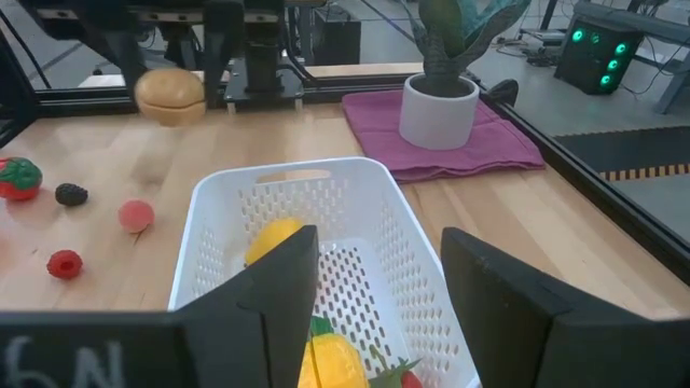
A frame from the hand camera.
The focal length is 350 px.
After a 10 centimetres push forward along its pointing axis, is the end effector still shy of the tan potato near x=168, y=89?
Yes.
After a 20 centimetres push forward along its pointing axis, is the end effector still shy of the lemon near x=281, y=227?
No.
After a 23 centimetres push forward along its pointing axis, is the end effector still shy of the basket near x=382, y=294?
No.
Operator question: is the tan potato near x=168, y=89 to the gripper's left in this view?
Yes.
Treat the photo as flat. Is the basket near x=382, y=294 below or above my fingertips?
Below.
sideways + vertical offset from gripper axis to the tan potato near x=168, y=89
Left by 12.9 centimetres, up by 3.7 centimetres.
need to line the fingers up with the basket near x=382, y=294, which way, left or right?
Right.
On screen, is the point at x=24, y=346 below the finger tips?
Yes.
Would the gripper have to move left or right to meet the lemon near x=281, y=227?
Left.
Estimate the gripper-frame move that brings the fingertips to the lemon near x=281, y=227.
Left by 6.3 centimetres, down by 7.5 centimetres, forward by 16.7 centimetres.
